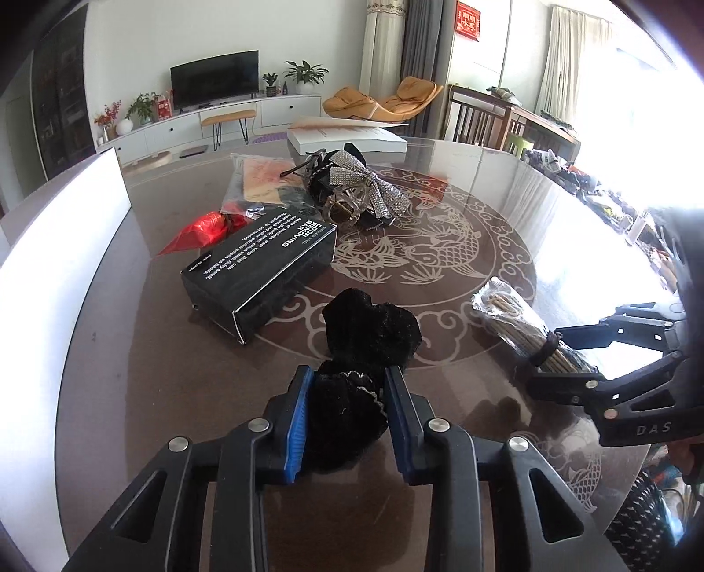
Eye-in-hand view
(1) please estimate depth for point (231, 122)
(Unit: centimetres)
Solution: The range from the camera to point (231, 122) is 193.4 centimetres.
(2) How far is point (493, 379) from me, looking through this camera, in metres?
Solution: The camera sees point (493, 379) at a depth of 0.154 metres.
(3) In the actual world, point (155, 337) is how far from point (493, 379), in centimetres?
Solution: Between point (155, 337) and point (493, 379), the distance is 23.2 centimetres.
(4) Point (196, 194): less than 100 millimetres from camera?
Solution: No.
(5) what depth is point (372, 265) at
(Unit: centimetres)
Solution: The estimated depth of point (372, 265) from the camera is 21.8 centimetres.
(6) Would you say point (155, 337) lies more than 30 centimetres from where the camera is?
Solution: No.
